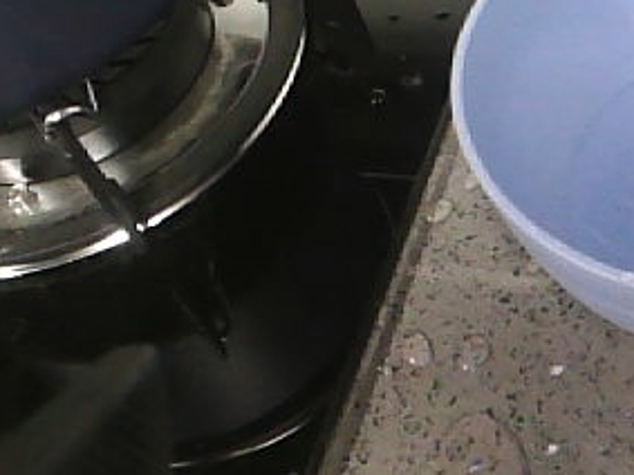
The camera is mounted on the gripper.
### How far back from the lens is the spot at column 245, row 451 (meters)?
0.314

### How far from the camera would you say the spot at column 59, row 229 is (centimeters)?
37.4

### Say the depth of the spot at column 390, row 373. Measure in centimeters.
31.8

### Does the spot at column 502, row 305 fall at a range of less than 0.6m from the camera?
yes

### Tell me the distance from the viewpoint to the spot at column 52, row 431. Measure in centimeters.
9.9

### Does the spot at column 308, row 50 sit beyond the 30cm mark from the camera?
yes

